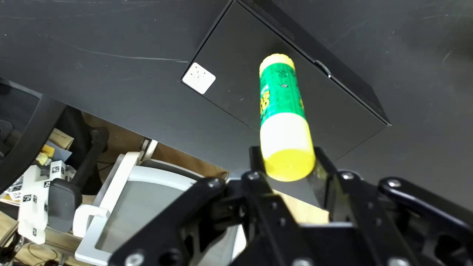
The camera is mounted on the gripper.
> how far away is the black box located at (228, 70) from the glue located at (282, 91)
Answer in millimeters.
That's roughly 87 mm.
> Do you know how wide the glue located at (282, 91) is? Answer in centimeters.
2.9 cm
